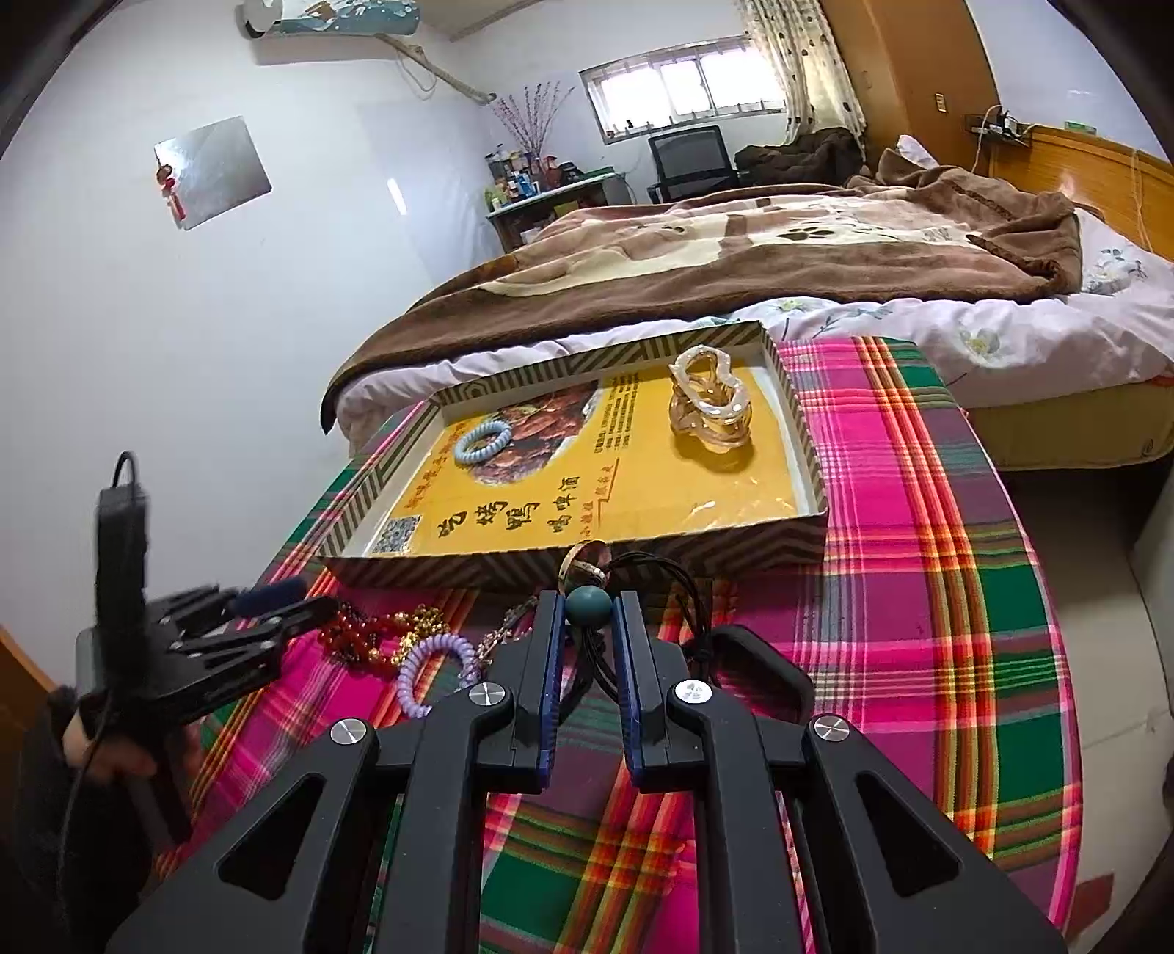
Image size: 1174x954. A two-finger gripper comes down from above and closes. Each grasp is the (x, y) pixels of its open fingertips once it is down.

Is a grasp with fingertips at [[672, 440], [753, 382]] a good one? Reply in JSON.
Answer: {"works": true}

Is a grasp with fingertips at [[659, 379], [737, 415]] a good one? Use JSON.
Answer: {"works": false, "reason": "finger_hits_object"}

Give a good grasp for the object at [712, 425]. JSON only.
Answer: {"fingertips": [[659, 408], [768, 411]]}

